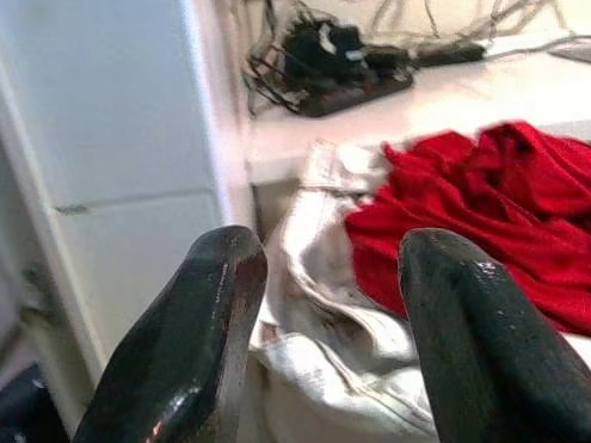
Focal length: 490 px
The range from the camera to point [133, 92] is 12.4 in.
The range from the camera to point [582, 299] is 12.0 in.
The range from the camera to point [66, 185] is 13.3 in.
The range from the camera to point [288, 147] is 24.2 in.
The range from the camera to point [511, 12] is 38.9 in.
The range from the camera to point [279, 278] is 16.1 in.
